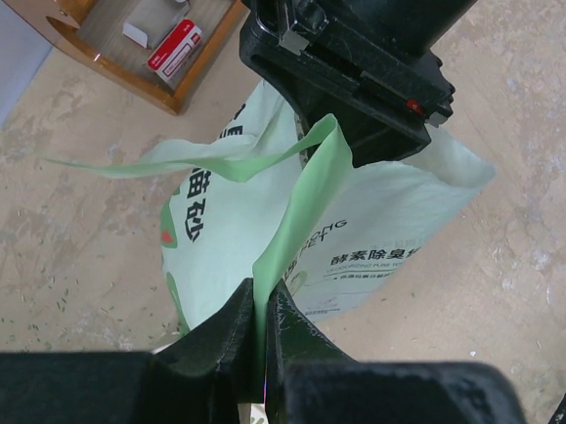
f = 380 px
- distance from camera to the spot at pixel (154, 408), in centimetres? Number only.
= 3.6
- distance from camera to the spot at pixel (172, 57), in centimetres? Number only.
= 41.9
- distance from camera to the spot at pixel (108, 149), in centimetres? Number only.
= 45.3
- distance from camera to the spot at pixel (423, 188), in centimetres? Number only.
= 21.3
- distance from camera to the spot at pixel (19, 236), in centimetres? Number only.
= 44.8
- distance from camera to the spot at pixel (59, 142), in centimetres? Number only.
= 45.9
